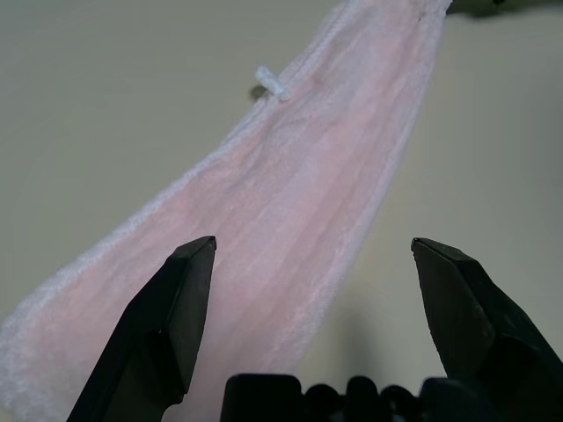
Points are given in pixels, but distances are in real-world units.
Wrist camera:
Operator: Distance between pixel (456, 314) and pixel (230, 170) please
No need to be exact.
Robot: 17 cm
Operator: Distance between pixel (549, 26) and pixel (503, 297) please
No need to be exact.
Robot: 43 cm
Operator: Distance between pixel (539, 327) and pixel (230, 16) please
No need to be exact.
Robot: 40 cm
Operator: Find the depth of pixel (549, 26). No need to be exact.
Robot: 36 cm
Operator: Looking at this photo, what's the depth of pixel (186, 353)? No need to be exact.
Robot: 9 cm
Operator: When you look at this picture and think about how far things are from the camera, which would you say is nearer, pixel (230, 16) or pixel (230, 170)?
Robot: pixel (230, 170)
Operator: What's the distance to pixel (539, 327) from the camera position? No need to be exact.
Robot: 17 cm
